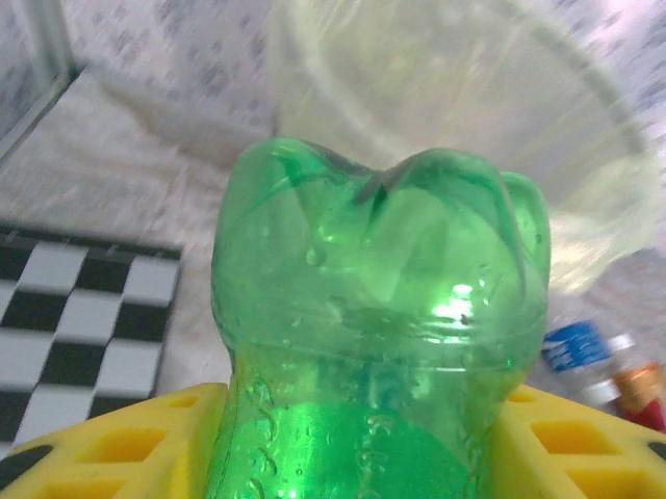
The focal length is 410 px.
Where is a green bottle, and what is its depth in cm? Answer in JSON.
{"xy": [380, 296], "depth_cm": 6.5}
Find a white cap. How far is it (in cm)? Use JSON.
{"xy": [602, 392], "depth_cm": 45.9}
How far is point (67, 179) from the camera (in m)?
0.437
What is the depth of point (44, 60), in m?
0.496
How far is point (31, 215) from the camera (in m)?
0.405
